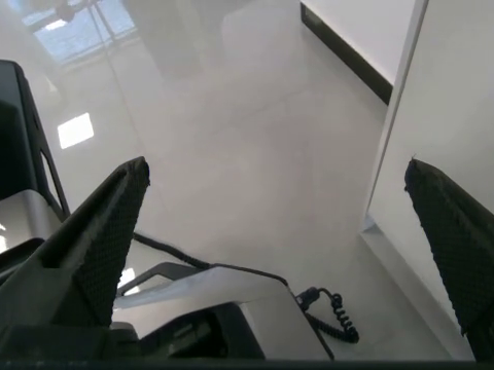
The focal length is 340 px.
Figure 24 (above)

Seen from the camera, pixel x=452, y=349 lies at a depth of 52.5 centimeters.
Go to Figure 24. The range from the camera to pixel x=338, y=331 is 58.8 centimeters.
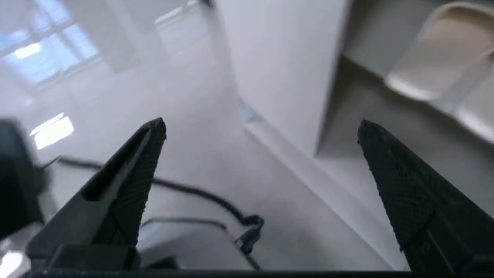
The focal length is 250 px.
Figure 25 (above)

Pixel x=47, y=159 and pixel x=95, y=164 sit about 17.0 centimeters from each other.
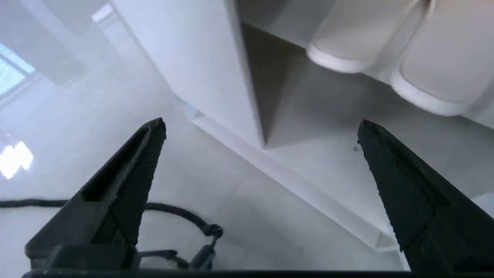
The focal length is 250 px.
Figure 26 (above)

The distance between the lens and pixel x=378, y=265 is 43.6 centimeters.
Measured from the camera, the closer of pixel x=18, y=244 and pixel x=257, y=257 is pixel x=257, y=257.
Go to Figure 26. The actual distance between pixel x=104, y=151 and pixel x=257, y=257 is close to 46.4 centimeters.
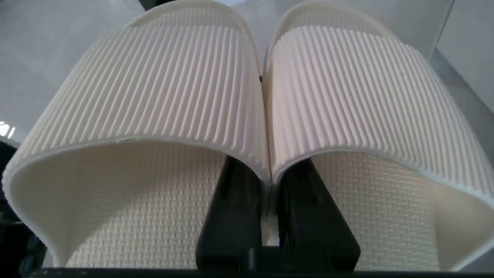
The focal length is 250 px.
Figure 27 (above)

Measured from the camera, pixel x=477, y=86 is 43.5 centimeters away.
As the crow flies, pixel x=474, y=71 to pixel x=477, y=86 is 3.1 centimeters.
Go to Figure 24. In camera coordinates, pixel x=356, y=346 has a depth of 57.2 centimeters.
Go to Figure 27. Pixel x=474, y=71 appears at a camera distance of 42.3 centimeters.
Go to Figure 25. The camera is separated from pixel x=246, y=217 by 58.3 centimeters.
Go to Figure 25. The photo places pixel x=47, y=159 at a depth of 76.5 centimeters.
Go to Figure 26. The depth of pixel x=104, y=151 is 64.8 centimeters.
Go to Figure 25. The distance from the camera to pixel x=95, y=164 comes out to 73.0 centimeters.
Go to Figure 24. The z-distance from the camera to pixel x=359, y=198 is 67.1 centimeters.
